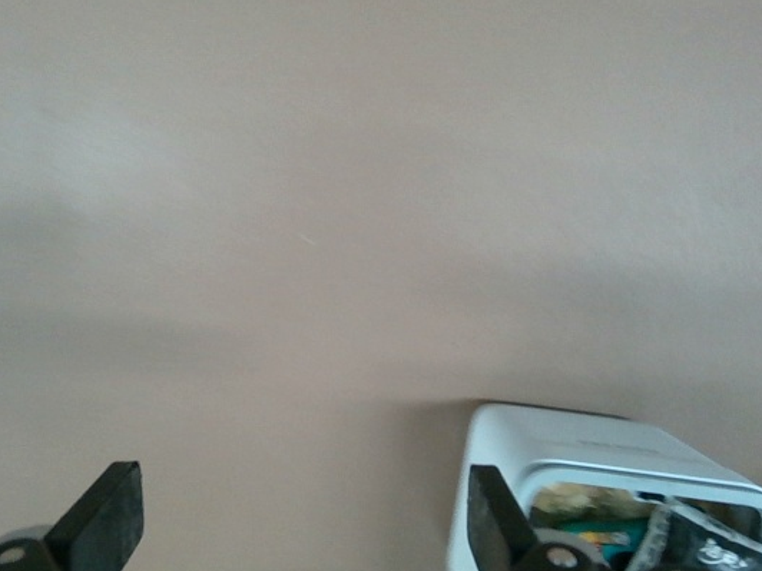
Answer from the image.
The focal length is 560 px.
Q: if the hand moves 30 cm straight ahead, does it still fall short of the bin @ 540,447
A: No
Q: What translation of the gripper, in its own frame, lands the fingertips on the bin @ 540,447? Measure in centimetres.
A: 12.2 cm right, 3.8 cm down, 14.1 cm forward
